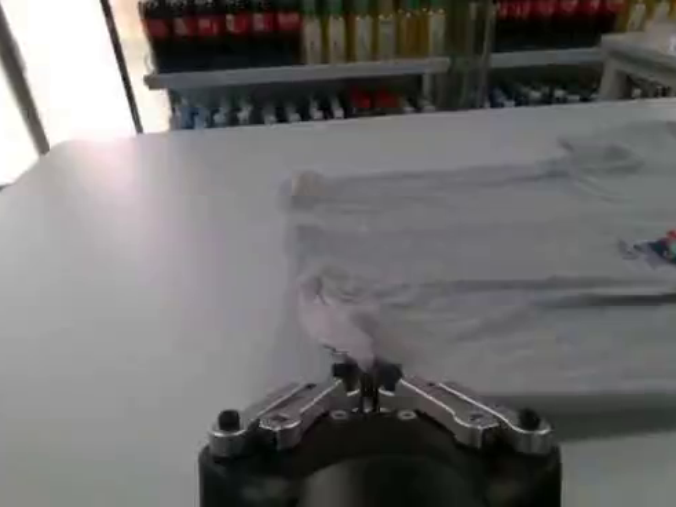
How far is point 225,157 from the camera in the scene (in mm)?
563

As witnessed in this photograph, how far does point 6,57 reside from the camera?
1.769m

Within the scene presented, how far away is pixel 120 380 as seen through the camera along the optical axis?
267 millimetres

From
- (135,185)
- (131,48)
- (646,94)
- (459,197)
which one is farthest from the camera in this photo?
(131,48)

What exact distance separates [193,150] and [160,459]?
44.1 cm

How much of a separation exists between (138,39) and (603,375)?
198.9 cm

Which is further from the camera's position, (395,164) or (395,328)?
(395,164)

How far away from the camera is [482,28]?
123.7 cm

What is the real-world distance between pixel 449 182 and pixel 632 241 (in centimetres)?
17.8

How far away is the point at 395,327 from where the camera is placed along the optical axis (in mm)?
294

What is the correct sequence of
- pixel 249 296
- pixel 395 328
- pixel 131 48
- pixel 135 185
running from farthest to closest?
pixel 131 48 > pixel 135 185 > pixel 249 296 > pixel 395 328

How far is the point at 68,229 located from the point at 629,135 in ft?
2.174

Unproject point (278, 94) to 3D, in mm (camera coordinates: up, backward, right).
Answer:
(548, -1571, -205)

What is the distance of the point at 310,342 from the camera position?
292mm

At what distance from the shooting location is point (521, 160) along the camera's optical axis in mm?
529

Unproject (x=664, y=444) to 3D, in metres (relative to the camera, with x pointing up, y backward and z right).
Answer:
(-0.094, -0.221, 0.161)

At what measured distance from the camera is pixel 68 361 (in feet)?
0.925

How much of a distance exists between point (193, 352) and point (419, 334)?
144 mm

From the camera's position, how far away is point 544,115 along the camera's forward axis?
0.663m

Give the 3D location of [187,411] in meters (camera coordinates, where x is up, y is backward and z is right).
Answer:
(-0.087, -0.248, -0.083)

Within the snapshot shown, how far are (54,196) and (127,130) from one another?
1709 millimetres

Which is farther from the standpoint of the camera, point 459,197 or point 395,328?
point 459,197

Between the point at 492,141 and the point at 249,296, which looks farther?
the point at 492,141
